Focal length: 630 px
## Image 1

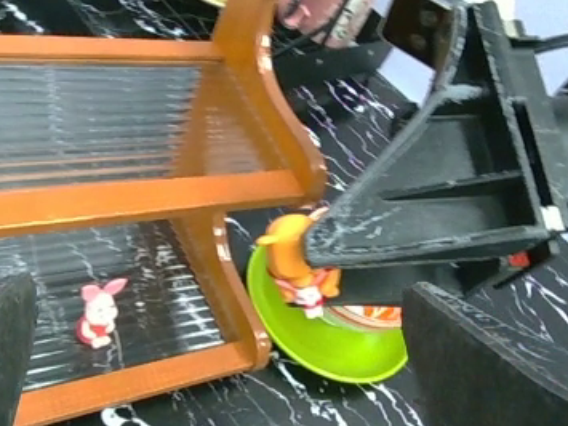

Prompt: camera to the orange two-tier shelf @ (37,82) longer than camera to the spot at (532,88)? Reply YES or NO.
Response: YES.

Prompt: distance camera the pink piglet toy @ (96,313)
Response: 37.8 centimeters.

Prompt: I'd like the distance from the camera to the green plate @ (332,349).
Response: 49.6 centimeters from the camera.

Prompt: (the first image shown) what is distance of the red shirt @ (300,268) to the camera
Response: That's 23.2 centimeters.

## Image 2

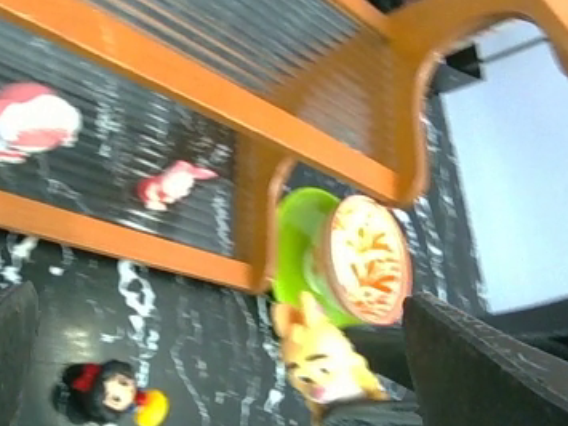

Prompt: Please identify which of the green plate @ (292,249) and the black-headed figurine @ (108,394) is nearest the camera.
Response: The closer one is the black-headed figurine.

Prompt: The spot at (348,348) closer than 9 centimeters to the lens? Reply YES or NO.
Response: NO.

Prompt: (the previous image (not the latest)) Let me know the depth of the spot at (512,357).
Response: 10.0 centimeters from the camera.

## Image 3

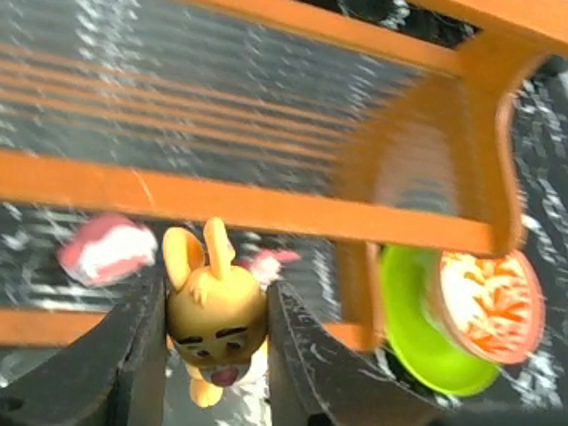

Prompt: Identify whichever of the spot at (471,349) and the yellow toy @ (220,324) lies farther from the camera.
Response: That's the spot at (471,349).

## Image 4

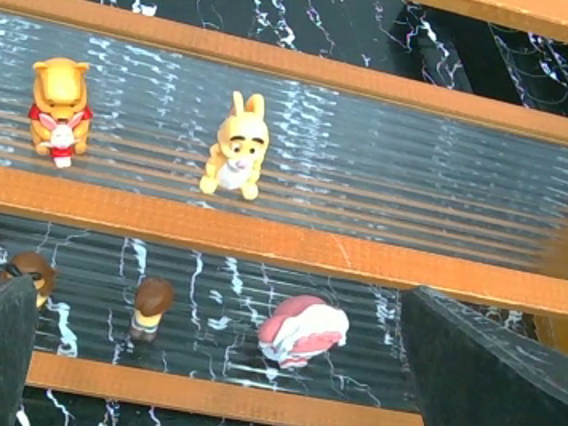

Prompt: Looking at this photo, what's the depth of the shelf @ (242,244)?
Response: 29.9 centimeters or so.

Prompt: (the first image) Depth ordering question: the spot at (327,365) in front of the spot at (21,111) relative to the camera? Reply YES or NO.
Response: NO.

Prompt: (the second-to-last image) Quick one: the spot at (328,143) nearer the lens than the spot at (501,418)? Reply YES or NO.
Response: NO.

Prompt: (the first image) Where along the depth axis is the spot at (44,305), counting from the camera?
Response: Somewhere near 42.4 centimeters.

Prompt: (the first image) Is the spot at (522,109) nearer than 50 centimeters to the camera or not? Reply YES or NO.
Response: YES.

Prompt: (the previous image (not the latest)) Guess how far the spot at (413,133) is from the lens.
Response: Somewhere near 45.8 centimeters.

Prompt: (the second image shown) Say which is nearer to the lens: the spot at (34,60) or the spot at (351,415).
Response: It looks like the spot at (351,415) is nearer.

